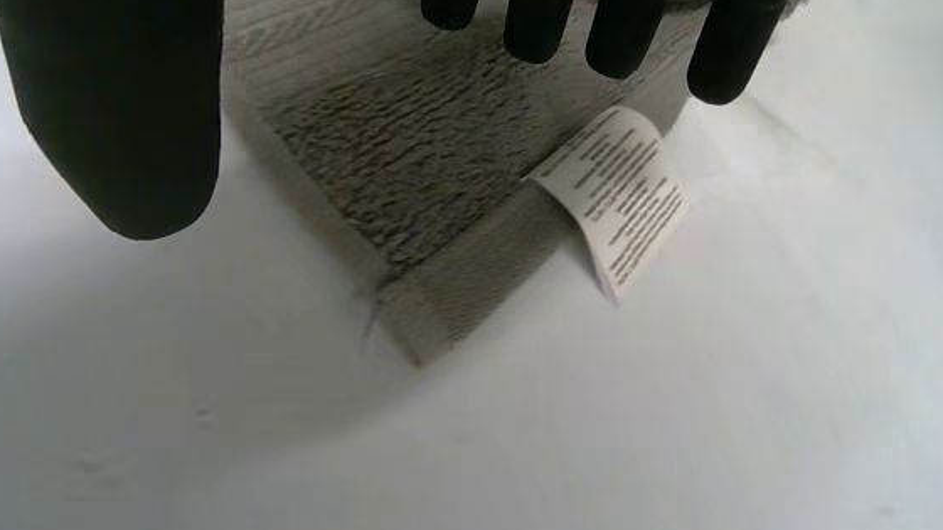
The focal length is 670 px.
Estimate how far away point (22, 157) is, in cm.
12.4
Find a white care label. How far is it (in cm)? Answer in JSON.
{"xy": [617, 197], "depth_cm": 17.7}
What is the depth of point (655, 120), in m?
0.21
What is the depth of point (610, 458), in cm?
15.1
